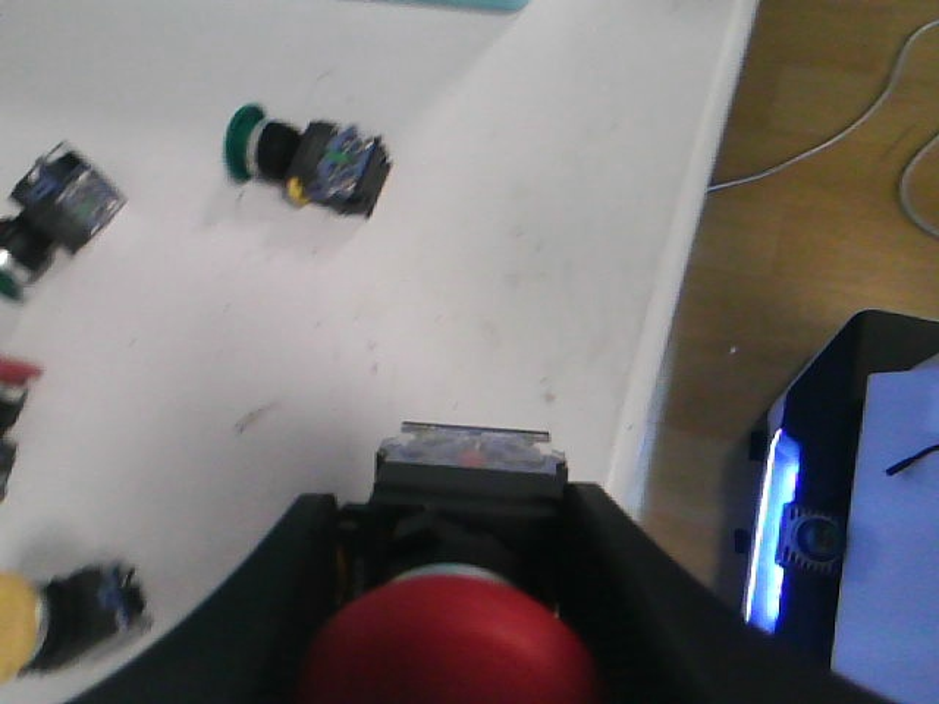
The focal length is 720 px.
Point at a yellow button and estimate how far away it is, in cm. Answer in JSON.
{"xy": [52, 624], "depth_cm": 27.4}
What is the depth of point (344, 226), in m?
0.366
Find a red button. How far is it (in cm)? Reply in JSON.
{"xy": [448, 651], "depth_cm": 7.2}
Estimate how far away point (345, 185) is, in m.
0.342
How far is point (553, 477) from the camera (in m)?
0.109
